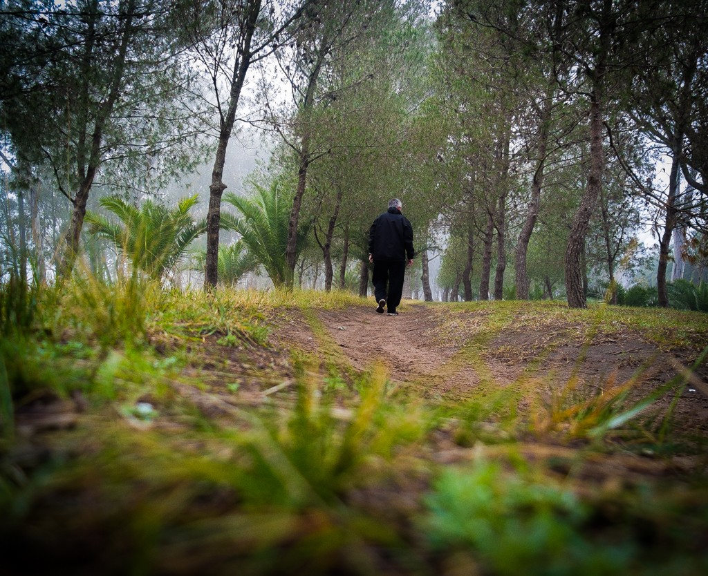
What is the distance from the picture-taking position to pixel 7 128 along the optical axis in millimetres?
4719

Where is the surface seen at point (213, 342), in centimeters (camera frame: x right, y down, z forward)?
(-86, 33, 224)

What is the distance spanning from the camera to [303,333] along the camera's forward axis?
4000 millimetres

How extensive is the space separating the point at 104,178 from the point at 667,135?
46.9 ft

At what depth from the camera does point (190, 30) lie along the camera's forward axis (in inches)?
234

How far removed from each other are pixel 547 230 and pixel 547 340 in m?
14.9

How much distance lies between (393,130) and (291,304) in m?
6.58

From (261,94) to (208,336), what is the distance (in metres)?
7.77

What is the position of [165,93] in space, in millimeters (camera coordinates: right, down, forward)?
(-3678, -3799, 7113)

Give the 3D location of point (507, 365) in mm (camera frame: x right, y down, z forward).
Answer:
(1568, 796, 3730)

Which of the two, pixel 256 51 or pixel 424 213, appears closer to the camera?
pixel 256 51

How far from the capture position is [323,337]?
418cm

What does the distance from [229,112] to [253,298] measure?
3990mm

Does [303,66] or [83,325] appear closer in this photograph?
[83,325]

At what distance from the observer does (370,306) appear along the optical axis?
11.2 m

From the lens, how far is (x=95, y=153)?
22.0 ft

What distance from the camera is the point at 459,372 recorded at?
3.31 metres

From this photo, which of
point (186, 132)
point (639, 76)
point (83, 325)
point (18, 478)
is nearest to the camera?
point (18, 478)

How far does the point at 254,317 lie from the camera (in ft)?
11.7

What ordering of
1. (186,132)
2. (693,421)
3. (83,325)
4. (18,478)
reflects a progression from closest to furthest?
1. (18,478)
2. (83,325)
3. (693,421)
4. (186,132)

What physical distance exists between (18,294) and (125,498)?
5.30ft

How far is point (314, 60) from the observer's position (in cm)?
855

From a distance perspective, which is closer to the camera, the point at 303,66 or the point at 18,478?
the point at 18,478
